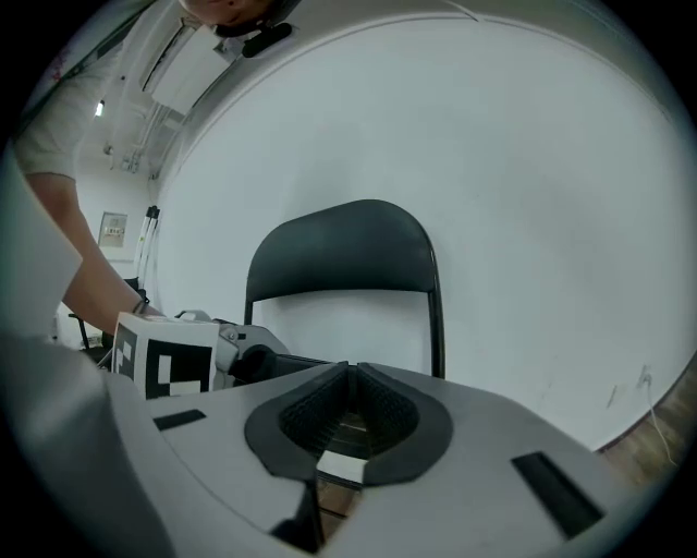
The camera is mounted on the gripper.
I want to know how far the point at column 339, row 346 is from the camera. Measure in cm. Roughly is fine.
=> Around 36 centimetres.
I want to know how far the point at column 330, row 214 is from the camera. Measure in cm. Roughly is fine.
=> Around 32 centimetres.
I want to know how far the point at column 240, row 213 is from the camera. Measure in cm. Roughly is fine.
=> Around 49 centimetres.
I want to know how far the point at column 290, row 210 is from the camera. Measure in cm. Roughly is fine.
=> Around 41 centimetres.
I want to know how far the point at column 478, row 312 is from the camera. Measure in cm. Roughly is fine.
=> Around 26 centimetres.
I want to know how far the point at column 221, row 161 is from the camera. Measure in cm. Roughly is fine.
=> Around 57 centimetres.
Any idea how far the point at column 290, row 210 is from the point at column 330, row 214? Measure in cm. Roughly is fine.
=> Around 16 centimetres.
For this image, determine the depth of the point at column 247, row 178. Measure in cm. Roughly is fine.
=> Around 48 centimetres.
